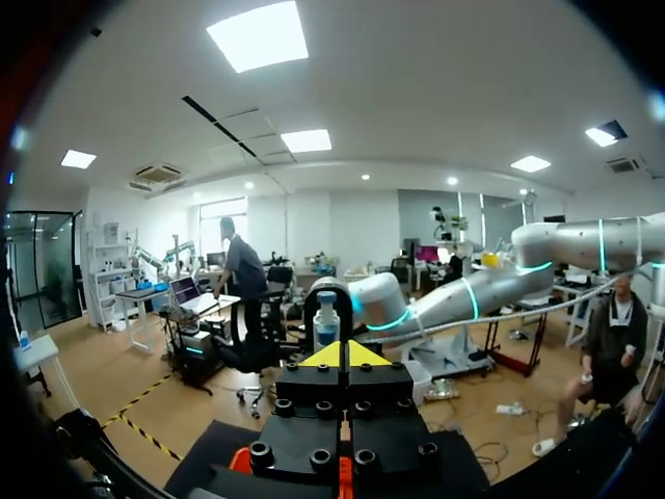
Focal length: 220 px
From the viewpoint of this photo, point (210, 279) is 453 centimetres away.
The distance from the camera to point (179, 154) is 218 centimetres.
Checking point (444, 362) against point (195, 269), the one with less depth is point (444, 362).
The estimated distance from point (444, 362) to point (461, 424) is 79 centimetres.
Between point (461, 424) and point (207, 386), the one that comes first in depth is point (461, 424).
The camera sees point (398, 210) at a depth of 501 centimetres.
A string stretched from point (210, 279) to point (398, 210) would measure 475 centimetres.
